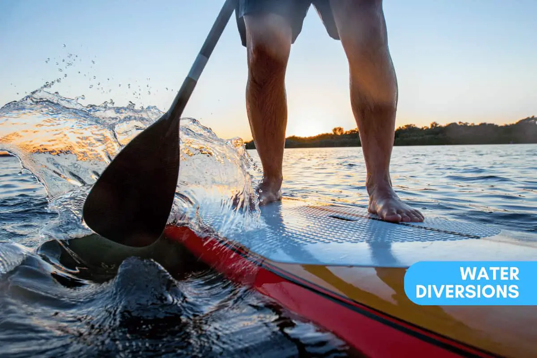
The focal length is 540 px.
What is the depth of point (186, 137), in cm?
184.1
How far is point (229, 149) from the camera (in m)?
1.80
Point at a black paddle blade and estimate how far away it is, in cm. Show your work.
Position in the image: (137, 188)
Edges: (109, 239), (176, 117)
Span in the image = sqrt((176 - 109)^2 + (239 - 117)^2) = 139 px
Physical span: about 36.0 cm
Depth = focal length * physical span / span in the image = 540 * 36.0 / 139 = 139.9 cm
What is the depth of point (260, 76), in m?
1.75
